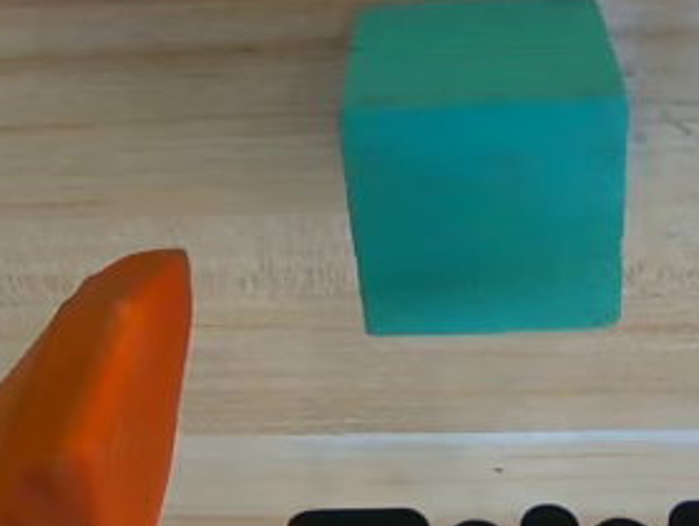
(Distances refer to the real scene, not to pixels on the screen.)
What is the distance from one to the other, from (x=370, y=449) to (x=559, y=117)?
119 mm

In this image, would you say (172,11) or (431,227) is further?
(172,11)

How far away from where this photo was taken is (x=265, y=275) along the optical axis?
20.4 cm

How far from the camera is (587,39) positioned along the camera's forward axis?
14.7 cm

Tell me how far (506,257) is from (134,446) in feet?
0.204

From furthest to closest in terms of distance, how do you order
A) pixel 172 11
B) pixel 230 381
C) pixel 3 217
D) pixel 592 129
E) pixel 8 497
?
pixel 230 381, pixel 3 217, pixel 172 11, pixel 592 129, pixel 8 497

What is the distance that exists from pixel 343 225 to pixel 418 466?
0.069m

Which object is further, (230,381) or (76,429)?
(230,381)

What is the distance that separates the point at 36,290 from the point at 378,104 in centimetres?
10.5

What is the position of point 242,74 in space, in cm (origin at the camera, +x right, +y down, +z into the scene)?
(-1.9, -3.4, 17.8)

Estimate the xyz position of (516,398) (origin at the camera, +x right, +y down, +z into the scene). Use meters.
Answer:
(0.037, 0.030, 0.218)

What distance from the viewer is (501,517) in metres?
0.241

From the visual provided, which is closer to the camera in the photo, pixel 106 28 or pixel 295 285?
pixel 106 28

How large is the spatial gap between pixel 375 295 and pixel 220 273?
0.060m

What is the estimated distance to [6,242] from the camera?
205mm

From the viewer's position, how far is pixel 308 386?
221mm

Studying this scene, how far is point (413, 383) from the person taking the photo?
218 mm

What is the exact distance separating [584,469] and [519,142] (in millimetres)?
118

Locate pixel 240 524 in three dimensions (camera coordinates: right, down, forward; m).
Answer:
(-0.027, 0.065, 0.250)

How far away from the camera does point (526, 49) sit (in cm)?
14.7

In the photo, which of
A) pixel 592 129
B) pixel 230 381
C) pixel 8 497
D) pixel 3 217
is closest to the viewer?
pixel 8 497

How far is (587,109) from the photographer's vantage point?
13.2 cm

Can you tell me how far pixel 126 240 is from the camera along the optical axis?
202 mm
